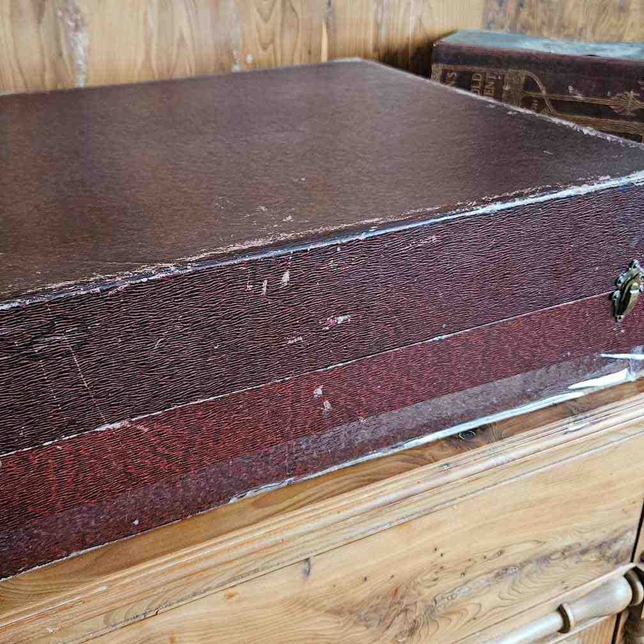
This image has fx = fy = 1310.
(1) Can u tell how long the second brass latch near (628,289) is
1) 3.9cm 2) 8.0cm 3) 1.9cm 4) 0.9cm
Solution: 1
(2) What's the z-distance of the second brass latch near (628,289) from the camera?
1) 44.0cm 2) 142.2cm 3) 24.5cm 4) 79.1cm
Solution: 4
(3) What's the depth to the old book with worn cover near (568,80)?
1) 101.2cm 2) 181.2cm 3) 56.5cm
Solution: 1
